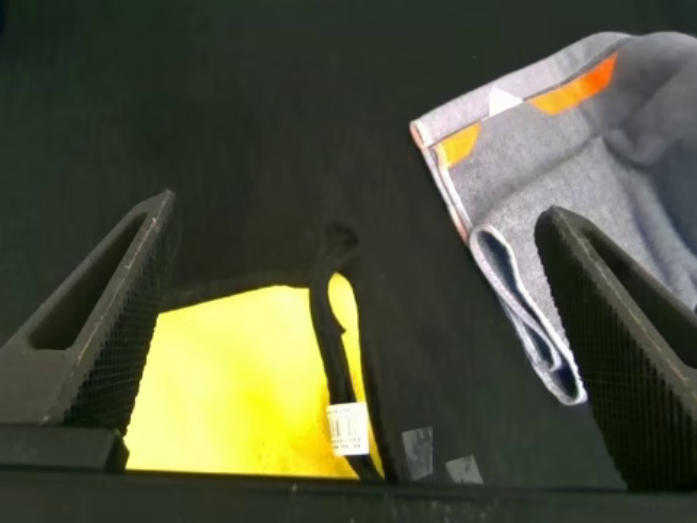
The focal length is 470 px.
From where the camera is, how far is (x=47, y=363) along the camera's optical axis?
0.07 meters

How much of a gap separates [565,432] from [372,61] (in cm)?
29.7

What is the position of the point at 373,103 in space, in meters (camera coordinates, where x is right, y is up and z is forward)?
(0.018, 0.113, 0.339)

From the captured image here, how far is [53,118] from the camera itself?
0.828 ft

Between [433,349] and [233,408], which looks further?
[433,349]

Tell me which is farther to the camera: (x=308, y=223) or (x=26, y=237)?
(x=308, y=223)

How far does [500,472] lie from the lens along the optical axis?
1.017 ft

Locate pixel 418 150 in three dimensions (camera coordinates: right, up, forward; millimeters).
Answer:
(50, 80, 345)

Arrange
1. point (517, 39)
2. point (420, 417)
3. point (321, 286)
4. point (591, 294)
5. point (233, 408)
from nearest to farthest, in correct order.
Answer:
point (591, 294), point (233, 408), point (321, 286), point (420, 417), point (517, 39)

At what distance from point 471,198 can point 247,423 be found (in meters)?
0.22

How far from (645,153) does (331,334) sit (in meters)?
0.30

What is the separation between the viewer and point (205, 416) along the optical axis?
21.8 cm

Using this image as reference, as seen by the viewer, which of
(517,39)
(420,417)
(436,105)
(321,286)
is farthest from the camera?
(517,39)

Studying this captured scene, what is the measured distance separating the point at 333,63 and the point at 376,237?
0.13m

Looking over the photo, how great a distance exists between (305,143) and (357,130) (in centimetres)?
4.1

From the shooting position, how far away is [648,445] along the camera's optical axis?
3.24 inches

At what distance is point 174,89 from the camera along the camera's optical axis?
0.28 metres

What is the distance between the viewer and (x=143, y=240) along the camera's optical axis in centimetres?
9.4

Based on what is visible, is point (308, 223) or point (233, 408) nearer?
point (233, 408)

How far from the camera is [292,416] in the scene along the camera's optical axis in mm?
231

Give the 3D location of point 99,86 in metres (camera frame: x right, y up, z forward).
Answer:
(-0.149, 0.105, 0.267)

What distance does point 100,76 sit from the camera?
26.8cm

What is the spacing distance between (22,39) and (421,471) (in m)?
0.35
